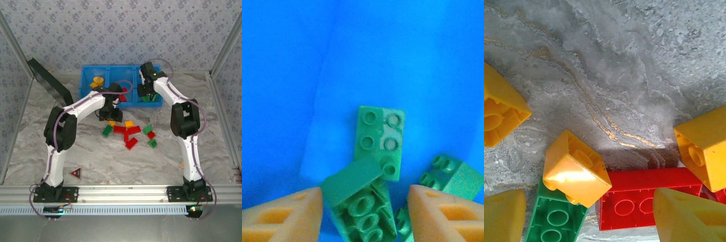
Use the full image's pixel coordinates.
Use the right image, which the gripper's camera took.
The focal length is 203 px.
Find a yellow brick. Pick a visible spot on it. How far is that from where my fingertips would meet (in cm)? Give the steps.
Where the fingertips would meet: at (588, 200), depth ~ 9.3 cm
Yellow brick: at (573, 173), depth ~ 10.0 cm
Ahead = object depth - fingertip depth = 10.0 - 9.3 = 0.7 cm
Right of the fingertips ~ -0.8 cm
Down from the fingertips ~ -1.1 cm
Distance = sqrt(ahead**2 + right**2 + down**2) = sqrt(0.7**2 + (-0.8)**2 + (-1.1)**2) = 1.5 cm
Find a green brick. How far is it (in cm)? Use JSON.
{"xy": [552, 224], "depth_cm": 12.2}
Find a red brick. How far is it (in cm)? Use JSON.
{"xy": [645, 198], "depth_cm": 12.5}
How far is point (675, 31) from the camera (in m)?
0.112
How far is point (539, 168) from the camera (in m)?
0.134
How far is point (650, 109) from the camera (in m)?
0.127
